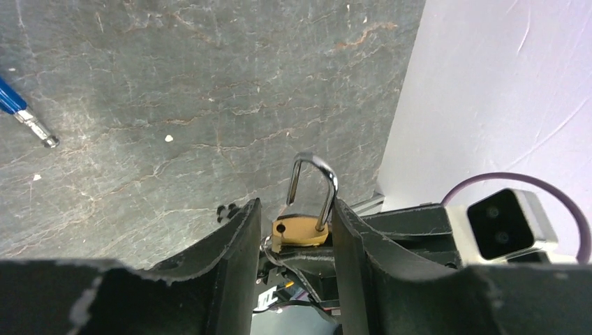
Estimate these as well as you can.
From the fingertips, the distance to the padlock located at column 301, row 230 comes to 0.9 in.
